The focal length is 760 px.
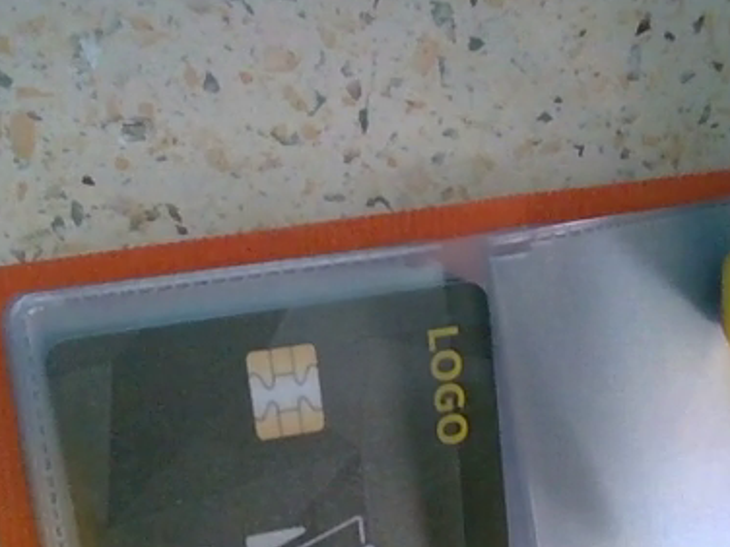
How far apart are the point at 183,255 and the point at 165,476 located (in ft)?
0.096

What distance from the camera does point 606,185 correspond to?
114 mm

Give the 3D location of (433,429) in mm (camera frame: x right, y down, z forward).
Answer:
(10, 22, 105)

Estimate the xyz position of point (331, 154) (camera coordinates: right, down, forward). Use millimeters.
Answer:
(-5, -16, 104)

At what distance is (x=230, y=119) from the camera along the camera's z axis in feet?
0.331

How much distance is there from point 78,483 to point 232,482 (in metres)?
0.020

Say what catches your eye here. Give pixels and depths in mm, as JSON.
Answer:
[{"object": "black VIP credit card", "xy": [290, 538], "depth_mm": 99}]

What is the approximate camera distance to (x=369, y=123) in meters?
0.105

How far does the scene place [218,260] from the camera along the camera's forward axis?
100 millimetres

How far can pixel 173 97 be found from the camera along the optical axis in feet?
0.325

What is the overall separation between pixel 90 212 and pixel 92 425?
28mm

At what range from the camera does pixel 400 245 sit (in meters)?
0.105

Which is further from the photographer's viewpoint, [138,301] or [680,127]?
[680,127]

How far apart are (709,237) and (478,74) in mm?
43

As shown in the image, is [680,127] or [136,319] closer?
[136,319]

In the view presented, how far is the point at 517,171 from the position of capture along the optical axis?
111 millimetres

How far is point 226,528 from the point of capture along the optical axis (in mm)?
98
